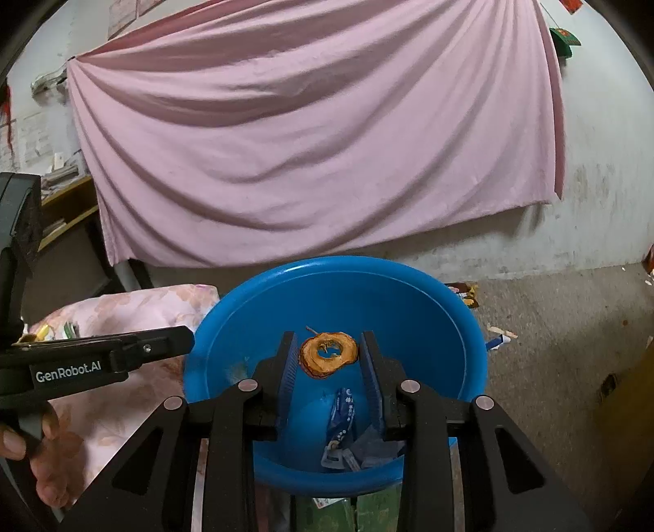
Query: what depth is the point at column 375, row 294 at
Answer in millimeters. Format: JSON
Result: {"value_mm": 317}
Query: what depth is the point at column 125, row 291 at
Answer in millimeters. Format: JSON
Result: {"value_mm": 1124}
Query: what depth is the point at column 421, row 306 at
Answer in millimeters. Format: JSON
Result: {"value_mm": 272}
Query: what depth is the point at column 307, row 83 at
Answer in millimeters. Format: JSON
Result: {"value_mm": 553}
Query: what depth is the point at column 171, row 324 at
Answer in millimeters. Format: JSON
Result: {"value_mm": 203}
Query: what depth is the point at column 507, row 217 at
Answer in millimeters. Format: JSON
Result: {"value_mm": 753}
